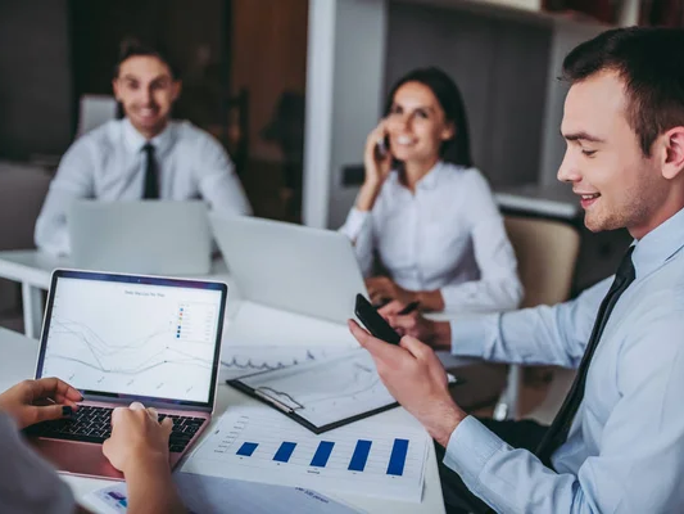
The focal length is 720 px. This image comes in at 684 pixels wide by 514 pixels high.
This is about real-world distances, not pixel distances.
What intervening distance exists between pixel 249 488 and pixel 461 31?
2.92 m

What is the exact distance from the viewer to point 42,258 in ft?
6.98

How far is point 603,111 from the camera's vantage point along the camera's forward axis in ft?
3.48

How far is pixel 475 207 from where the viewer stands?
7.50 ft

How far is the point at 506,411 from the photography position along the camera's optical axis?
6.98ft

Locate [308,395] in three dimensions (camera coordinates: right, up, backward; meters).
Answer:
(-0.06, -0.24, -1.23)

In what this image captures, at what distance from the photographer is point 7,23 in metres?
3.82

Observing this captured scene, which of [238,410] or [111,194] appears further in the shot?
[111,194]

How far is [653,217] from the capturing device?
110cm

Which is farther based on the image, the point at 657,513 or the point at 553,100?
the point at 553,100

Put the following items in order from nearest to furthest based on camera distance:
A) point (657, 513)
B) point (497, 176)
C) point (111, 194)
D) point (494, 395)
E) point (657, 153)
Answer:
point (657, 513)
point (657, 153)
point (494, 395)
point (111, 194)
point (497, 176)

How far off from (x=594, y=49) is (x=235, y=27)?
4485 mm

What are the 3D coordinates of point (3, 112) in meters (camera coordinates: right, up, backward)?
(-1.83, 0.78, -3.88)

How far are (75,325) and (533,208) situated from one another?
272 cm

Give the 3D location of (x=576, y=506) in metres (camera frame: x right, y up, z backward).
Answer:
(0.31, -0.33, -0.94)

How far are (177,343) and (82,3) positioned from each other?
12.9 ft

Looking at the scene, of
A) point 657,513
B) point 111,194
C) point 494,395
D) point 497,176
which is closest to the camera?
point 657,513

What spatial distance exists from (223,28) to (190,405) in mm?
4408

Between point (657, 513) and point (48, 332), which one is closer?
point (657, 513)

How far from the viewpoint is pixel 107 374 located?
1.16 meters

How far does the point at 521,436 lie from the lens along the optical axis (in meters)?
1.61

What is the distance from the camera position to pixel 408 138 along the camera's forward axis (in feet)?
7.89

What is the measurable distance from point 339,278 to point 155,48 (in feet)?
5.44
